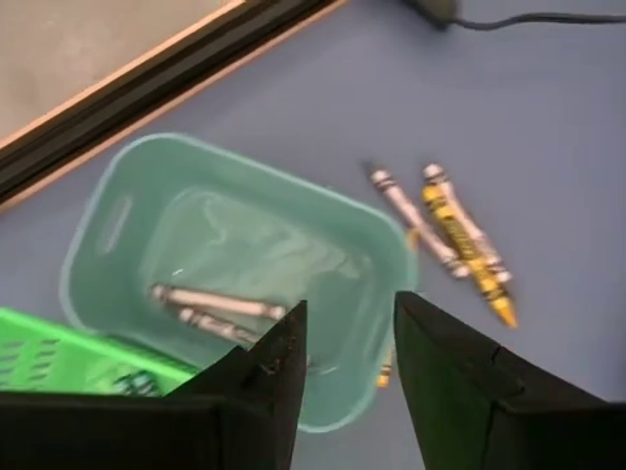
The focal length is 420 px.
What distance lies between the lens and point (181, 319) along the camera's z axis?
24.3 centimetres

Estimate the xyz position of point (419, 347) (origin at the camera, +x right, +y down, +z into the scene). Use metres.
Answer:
(0.021, 0.023, 0.085)

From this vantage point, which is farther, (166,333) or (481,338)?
(166,333)

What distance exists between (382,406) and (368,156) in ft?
0.484

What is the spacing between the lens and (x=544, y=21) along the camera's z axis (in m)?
0.264

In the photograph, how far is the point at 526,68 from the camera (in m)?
0.263

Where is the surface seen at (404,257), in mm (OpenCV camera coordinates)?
(42, 10, 193)

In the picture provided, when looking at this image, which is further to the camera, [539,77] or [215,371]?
[539,77]

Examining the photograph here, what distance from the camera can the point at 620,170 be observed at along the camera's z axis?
25.3cm

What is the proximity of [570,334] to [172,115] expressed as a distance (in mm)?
272

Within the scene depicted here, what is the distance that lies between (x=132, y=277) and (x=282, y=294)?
88 mm

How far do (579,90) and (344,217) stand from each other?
17.2 centimetres

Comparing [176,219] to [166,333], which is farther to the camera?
[176,219]

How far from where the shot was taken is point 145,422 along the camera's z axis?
0.114ft

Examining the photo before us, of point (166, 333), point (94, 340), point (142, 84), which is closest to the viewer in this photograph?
point (94, 340)

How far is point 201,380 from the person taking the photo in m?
0.062

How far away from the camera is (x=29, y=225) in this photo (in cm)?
26.1

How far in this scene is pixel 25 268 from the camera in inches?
10.17

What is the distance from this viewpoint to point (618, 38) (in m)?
0.263

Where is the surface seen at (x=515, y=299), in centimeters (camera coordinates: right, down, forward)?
(11.7, 3.7, 24.6)

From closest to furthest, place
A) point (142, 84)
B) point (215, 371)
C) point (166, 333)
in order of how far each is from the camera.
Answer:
point (215, 371) → point (166, 333) → point (142, 84)

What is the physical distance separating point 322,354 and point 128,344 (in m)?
0.105

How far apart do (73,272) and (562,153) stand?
279mm
